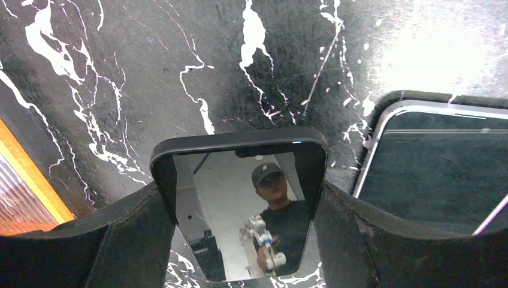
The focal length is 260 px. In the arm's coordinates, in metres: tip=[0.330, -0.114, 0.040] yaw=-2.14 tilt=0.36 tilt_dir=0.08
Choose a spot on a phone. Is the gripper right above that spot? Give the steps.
Phone: pixel (238, 180)
Where the gripper would land: (245, 177)
Offset right in the image ≈ 0.004 m
Offset up in the image ≈ 0.025 m
Image right, in the arm's axes = (cos(yaw), sin(yaw)) = (cos(-2.14), sin(-2.14)) = (-0.539, -0.842)
Image up, in the arm's axes = (-sin(yaw), cos(yaw)) = (0.842, -0.539)
Move = offset right · image right + offset up · image up = 0.004 · (-0.539, -0.842) + 0.025 · (0.842, -0.539) = (0.019, -0.017) m
New position = tip + move = (0.330, -0.114) + (0.019, -0.017) = (0.349, -0.131) m
Distance to move = √(0.019² + (-0.017)²) = 0.025 m
Lined up (within 0.02 m)? 0.025 ≥ 0.02, so no
